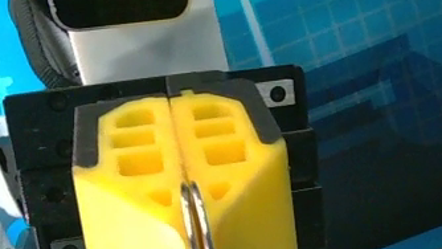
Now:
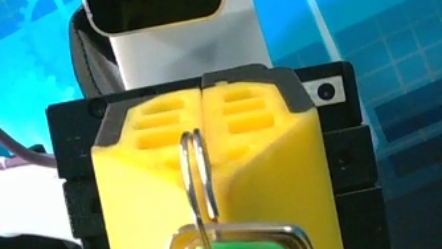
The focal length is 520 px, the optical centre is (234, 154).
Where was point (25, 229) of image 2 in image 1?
out of view
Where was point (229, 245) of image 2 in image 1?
moved
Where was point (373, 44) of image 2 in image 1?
[291, 17]
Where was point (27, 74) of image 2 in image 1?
out of view
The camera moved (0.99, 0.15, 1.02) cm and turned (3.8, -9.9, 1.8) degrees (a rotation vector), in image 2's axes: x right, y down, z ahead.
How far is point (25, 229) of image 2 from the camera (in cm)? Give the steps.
Match in image 1: out of view, so can't triangulate
Estimated depth ≈ 42.2 cm
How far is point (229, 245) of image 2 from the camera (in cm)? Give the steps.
Match in image 1: it moved, so can't triangulate
Estimated depth ≈ 8.3 cm
